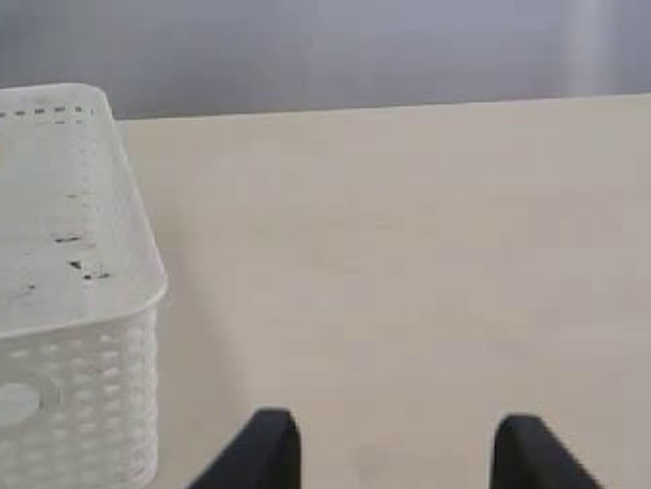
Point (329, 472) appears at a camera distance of 389 mm.
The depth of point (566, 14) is 925 mm.
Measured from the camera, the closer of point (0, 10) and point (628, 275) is point (628, 275).
